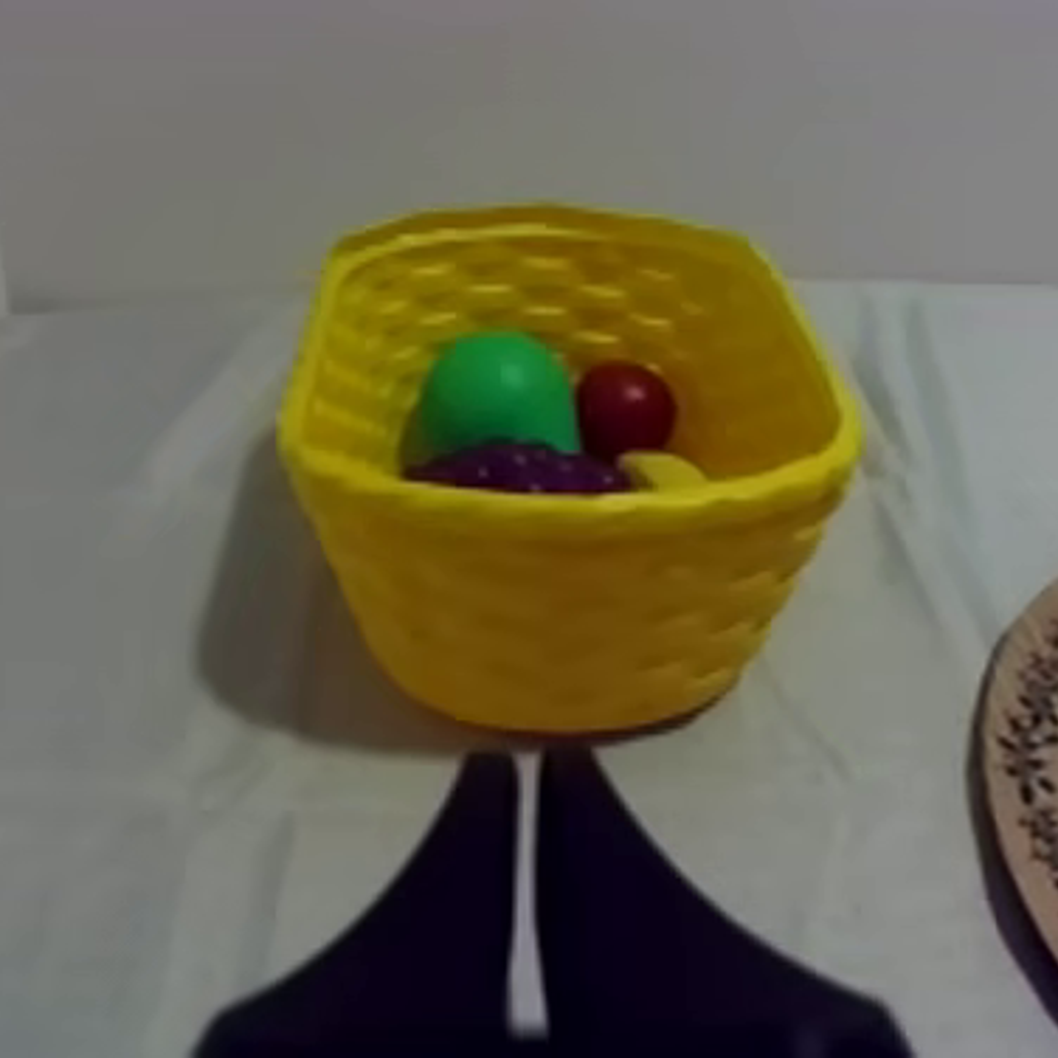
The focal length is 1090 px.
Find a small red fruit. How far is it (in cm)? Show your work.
Position in the image: (626, 409)
Endpoints: (581, 416), (673, 401)
Apparent span = √((673 − 581)² + (416 − 401)²) = 93 px
True span ≈ 4.3 cm
Depth = focal length × true span ÷ apparent span = 1090 × 4.3 ÷ 93 = 50.4 cm
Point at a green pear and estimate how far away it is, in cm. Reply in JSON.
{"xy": [493, 395], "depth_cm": 45.0}
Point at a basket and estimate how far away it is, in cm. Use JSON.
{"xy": [569, 620], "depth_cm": 34.8}
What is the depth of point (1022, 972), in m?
0.280
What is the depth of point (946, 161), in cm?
63.6
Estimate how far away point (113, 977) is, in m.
0.306
